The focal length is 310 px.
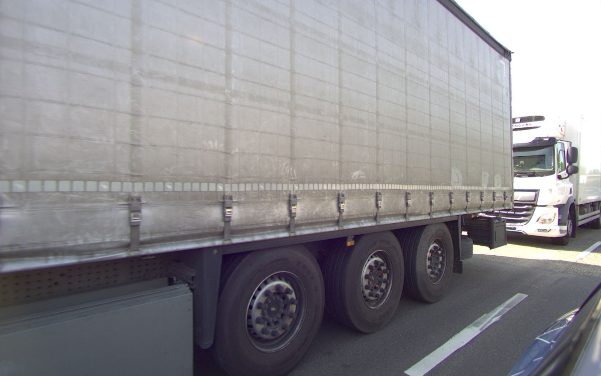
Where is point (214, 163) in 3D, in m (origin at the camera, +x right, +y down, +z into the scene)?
(-0.52, -0.13, 1.97)

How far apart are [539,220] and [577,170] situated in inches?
92.6

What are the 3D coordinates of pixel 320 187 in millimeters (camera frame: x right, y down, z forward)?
(195, 25, 2536)

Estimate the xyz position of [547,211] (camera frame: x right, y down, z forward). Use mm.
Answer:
(6404, 660, 7941)

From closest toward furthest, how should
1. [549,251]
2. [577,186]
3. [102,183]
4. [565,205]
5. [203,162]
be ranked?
[102,183] < [203,162] < [549,251] < [565,205] < [577,186]

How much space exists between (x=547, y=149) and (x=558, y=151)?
160 cm

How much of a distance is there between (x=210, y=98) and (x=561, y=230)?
31.0 ft

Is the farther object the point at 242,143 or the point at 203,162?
the point at 242,143

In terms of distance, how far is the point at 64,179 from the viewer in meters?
1.45

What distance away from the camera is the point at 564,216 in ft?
26.8

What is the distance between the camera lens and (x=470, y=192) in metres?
4.47

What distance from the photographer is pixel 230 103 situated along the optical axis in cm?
211

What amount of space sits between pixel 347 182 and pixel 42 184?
2045 millimetres

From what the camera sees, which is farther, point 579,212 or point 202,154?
point 579,212

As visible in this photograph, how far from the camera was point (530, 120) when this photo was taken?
904 cm

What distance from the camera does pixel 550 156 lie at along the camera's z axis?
8.70 metres

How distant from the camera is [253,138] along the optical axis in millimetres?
2235

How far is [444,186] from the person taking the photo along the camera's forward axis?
4.04 metres

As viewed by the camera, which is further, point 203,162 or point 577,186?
point 577,186

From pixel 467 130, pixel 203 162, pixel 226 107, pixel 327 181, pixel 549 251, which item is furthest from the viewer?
pixel 549 251

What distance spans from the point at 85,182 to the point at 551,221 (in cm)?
994

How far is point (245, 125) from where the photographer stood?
86.2 inches

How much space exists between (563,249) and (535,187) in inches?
62.3
